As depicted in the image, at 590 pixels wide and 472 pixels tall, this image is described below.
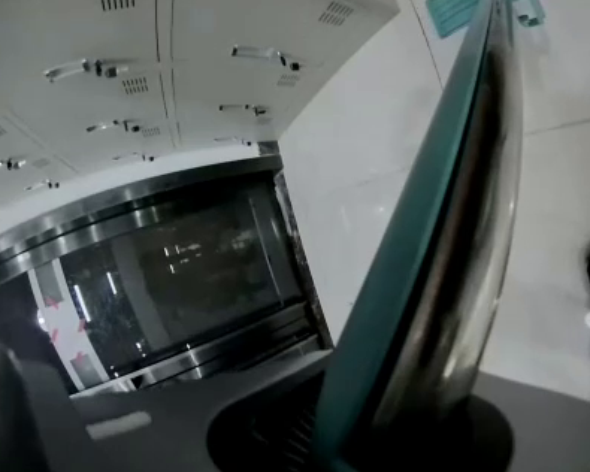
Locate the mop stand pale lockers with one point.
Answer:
[163, 29]

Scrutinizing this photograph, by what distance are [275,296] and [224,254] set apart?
1.175 ft

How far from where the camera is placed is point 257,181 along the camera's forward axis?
1240 mm

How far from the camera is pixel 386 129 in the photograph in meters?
0.483

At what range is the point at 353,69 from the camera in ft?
1.734

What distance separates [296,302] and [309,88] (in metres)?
1.063

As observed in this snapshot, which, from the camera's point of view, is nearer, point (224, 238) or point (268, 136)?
point (268, 136)

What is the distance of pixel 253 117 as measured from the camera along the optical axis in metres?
0.810

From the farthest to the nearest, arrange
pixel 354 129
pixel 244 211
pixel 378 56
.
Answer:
pixel 244 211, pixel 354 129, pixel 378 56

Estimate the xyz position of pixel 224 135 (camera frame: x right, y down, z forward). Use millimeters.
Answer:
(-299, -407, 910)

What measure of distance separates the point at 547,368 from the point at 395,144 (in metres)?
0.588

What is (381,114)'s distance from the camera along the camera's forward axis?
0.484 m

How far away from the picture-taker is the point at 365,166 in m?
0.586

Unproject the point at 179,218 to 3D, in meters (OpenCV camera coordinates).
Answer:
(-0.570, -0.085, 1.120)

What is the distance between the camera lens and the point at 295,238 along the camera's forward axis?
1.239 meters

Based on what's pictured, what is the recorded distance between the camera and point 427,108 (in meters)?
0.367

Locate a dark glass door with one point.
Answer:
(163,269)

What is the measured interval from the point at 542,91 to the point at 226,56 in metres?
0.626

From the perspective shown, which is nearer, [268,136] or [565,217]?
[565,217]
